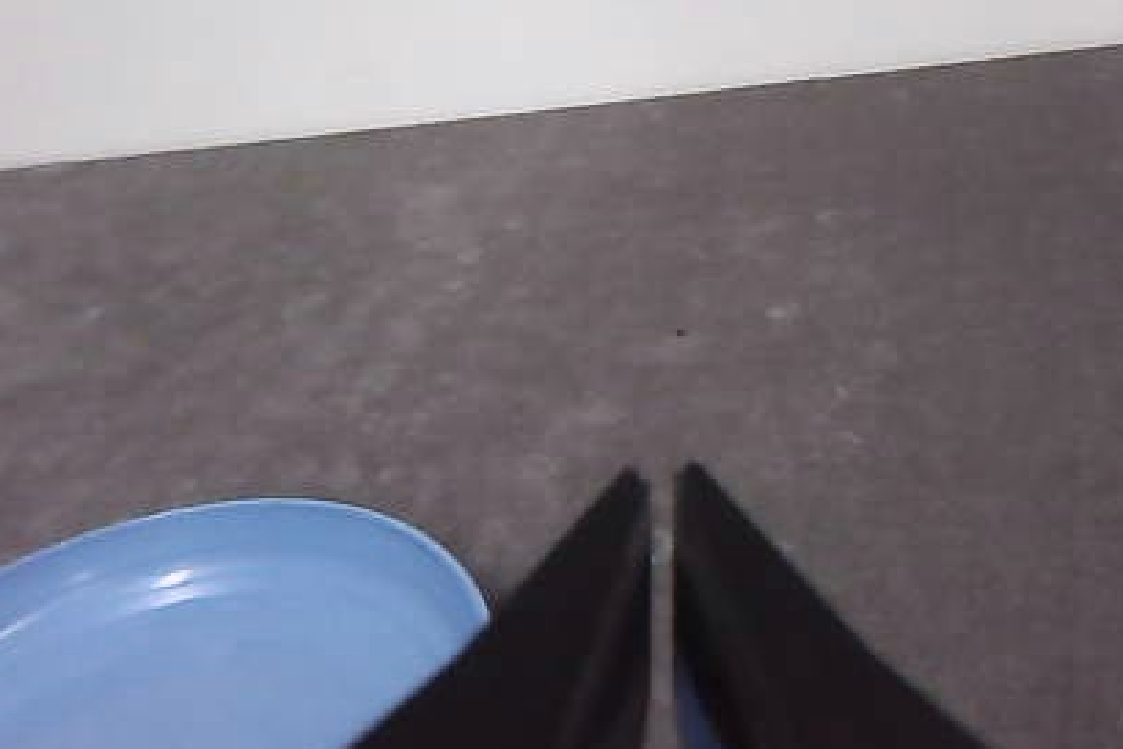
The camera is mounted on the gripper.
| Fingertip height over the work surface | 16 cm |
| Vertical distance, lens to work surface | 24 cm |
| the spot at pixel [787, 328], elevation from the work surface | 0 cm |
